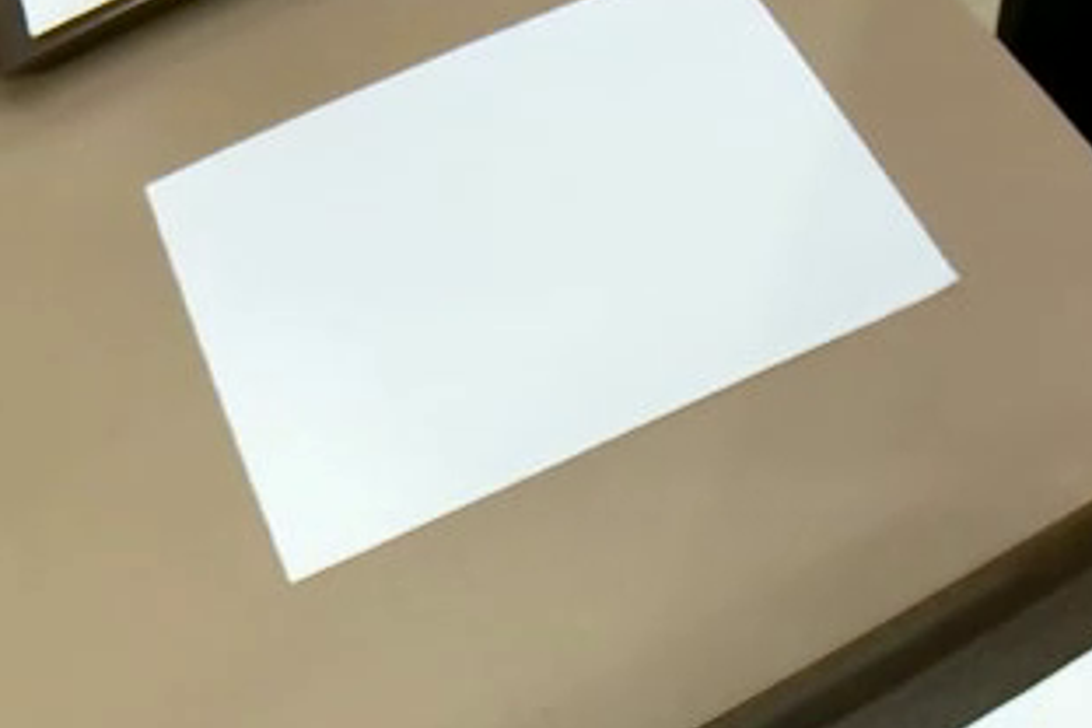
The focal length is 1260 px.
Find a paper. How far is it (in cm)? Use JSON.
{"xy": [537, 243], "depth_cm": 52.2}
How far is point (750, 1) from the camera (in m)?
0.56
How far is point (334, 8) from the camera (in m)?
0.58
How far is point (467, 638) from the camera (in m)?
0.46
